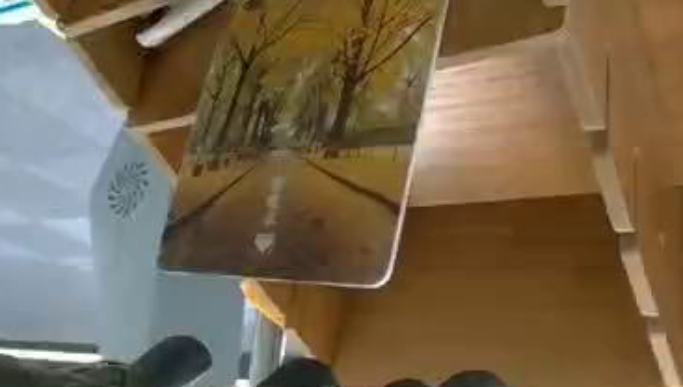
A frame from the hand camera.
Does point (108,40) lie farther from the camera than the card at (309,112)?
yep
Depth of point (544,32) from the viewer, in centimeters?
13.0
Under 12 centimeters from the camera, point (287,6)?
nope
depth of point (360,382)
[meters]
0.233
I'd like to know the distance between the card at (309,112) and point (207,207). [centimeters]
2.7
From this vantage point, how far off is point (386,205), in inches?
5.2
